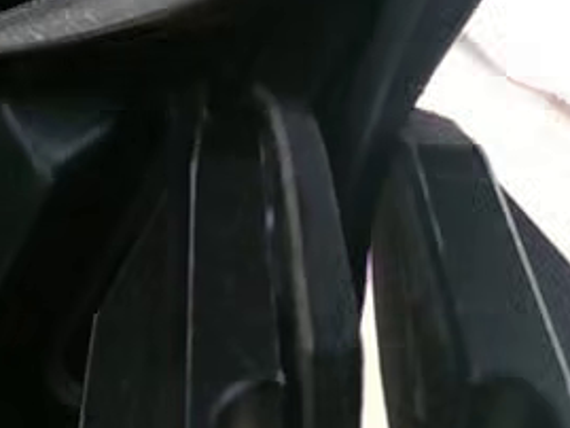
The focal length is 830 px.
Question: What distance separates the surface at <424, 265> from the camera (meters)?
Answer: 0.067

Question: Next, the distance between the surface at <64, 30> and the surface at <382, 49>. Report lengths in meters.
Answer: 0.032

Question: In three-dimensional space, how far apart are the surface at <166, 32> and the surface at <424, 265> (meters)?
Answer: 0.034

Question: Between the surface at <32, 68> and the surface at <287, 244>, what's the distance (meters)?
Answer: 0.037

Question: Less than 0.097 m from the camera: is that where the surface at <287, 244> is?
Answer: yes

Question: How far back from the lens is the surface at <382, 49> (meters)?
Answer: 0.076

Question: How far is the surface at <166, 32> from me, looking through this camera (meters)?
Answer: 0.080

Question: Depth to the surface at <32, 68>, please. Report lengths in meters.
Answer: 0.085

